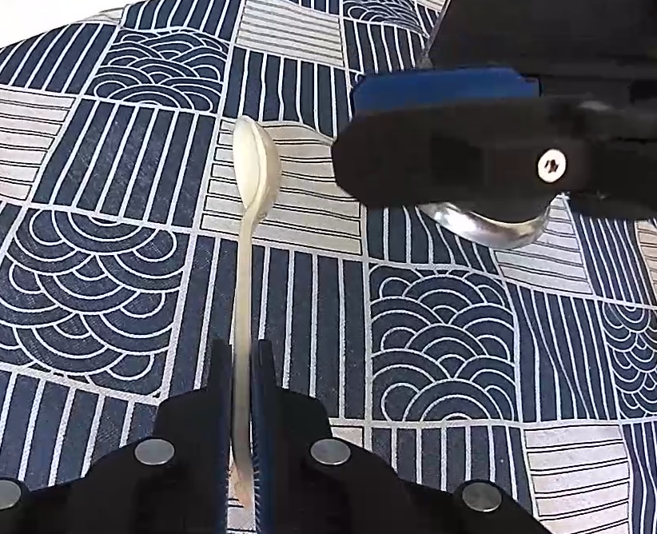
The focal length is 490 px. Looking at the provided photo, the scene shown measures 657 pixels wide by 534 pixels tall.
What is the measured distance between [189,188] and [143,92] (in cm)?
7.1

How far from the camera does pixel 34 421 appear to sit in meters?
0.136

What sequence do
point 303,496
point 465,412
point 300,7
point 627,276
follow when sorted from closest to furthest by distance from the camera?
point 303,496 → point 465,412 → point 627,276 → point 300,7

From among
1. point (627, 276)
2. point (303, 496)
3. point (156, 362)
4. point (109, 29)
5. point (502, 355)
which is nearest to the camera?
point (303, 496)

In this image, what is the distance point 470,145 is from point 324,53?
0.810 ft

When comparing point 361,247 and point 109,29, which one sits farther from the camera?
point 109,29

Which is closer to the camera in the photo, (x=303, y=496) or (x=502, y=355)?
(x=303, y=496)

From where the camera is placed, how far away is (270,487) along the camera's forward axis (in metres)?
0.078

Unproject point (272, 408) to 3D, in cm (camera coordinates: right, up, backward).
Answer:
(-1.1, -2.9, -9.7)

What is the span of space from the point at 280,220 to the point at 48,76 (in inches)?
5.94

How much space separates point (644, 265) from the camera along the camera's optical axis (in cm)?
29.7

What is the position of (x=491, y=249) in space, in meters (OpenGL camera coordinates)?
(0.086, 0.008, -0.249)

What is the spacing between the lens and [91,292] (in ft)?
0.553

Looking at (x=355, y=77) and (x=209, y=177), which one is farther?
(x=355, y=77)

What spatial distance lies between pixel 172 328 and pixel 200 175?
77 mm

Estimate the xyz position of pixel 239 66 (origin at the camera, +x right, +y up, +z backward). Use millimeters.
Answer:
(-48, 115, -262)

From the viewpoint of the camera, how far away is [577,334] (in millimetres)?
238

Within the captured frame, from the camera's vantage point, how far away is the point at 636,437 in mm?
216

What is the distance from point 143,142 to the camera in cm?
21.5

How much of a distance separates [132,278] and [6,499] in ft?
0.409

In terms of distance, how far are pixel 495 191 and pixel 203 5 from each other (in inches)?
11.12

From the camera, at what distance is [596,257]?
0.279 meters

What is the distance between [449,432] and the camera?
0.610 ft
